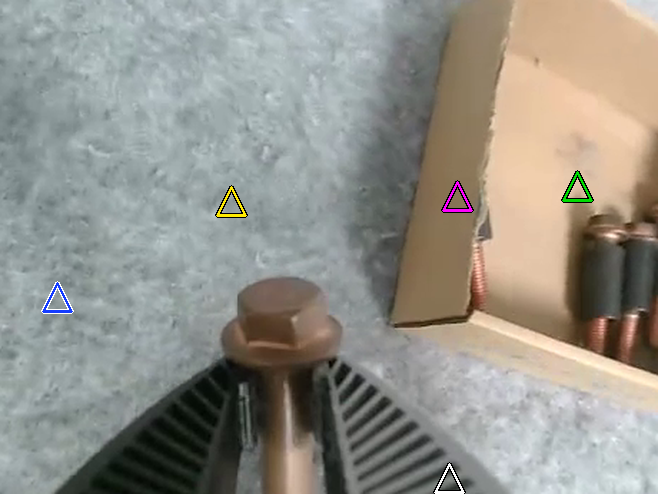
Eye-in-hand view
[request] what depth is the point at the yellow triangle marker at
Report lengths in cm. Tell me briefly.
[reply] Around 24.3 cm.
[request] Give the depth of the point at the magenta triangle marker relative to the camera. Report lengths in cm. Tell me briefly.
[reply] Around 24.5 cm.
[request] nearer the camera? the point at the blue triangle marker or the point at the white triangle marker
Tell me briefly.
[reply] The point at the white triangle marker is nearer the lens.
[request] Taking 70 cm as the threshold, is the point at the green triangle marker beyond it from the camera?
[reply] No.
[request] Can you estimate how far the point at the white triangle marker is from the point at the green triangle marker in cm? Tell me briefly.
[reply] Approximately 26.5 cm.
